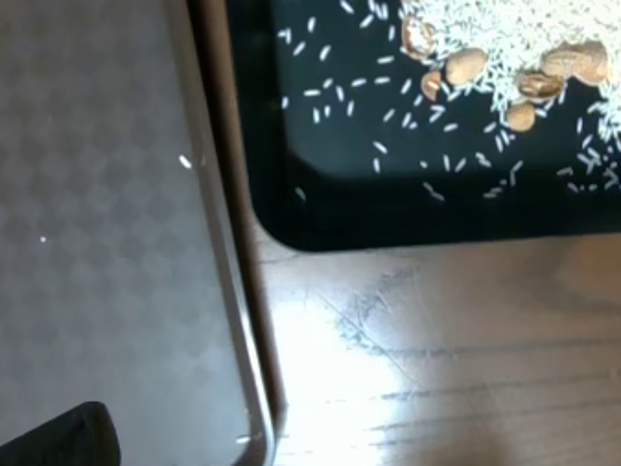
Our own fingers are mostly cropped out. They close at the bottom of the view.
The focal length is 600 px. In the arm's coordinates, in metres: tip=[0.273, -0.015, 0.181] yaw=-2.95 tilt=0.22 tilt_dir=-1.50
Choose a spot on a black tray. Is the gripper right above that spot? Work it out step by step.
Black tray: pixel (328, 205)
Where the gripper would land: (391, 232)
Gap right in the picture ≈ -0.030 m
Gap up in the picture ≈ 0.009 m
Picture right, in the arm's axes = (cos(yaw), sin(yaw)) = (cos(-2.95), sin(-2.95)) = (-0.982, -0.190)
Picture up, in the arm's axes = (-sin(yaw), cos(yaw)) = (0.190, -0.982)
Move = gap right × picture right + gap up × picture up = -0.030 × (-0.982, -0.190) + 0.009 × (0.190, -0.982) = (0.031, -0.003) m
New position = tip + move = (0.273, -0.015) + (0.031, -0.003) = (0.304, -0.018) m
Distance to move = √(0.031² + (-0.003)²) = 0.031 m
Lined up (within 0.02 m)? 0.031 ≥ 0.02, so no
